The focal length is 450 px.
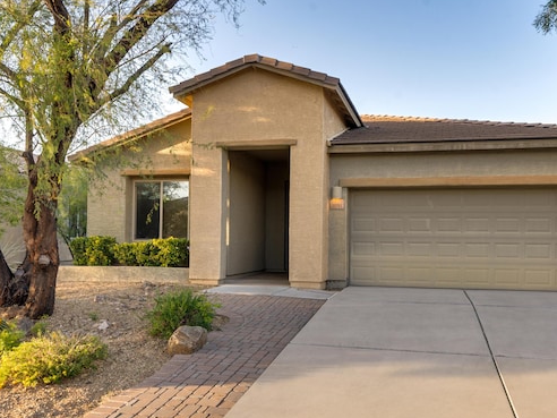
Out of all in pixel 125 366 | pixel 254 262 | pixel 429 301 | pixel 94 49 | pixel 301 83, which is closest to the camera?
pixel 125 366

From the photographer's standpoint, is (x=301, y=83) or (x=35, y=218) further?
(x=301, y=83)

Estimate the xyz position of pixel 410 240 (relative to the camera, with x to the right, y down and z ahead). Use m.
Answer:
(2.96, 0.71, 9.96)

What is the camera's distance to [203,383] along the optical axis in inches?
168

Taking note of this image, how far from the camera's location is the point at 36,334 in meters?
5.63

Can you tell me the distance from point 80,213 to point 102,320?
9.77m

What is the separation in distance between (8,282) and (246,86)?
6.07 metres

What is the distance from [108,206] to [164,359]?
8.47 metres

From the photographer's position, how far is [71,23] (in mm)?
5973

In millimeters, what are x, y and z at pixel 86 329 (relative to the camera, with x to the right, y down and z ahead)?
(-2554, 1606, 6171)

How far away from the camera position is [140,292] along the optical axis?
9.10 meters

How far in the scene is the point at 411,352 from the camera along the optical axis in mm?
5122

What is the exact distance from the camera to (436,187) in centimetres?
977

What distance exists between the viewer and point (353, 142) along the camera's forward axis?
1006 centimetres

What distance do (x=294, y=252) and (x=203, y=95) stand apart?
163 inches

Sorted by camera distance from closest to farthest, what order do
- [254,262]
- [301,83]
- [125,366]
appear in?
1. [125,366]
2. [301,83]
3. [254,262]

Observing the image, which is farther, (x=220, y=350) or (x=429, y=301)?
(x=429, y=301)

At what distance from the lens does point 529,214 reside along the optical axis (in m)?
9.35

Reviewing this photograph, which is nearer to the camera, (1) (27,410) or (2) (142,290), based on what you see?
(1) (27,410)

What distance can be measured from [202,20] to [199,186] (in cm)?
388

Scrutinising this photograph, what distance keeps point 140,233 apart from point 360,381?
9538mm

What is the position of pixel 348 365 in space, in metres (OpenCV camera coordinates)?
(0.74, 1.67, 4.74)

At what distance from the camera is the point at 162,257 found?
1121 centimetres
